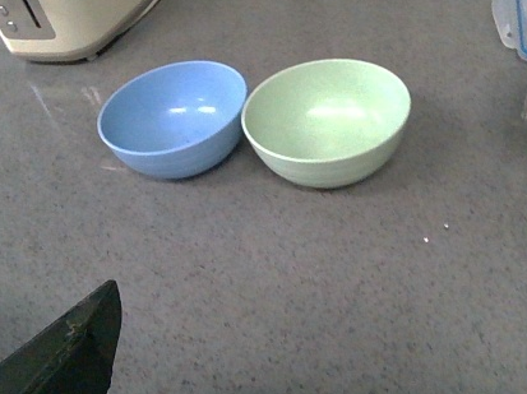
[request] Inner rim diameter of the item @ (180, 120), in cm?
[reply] 13
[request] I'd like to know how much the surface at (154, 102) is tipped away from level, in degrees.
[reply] 55
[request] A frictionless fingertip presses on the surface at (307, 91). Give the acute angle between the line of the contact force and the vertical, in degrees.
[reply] 67
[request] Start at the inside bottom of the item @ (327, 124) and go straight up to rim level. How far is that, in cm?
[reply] 5
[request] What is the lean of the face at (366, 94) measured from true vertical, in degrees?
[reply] 21
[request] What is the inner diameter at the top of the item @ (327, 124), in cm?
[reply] 13
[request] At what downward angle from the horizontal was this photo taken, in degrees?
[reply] 45
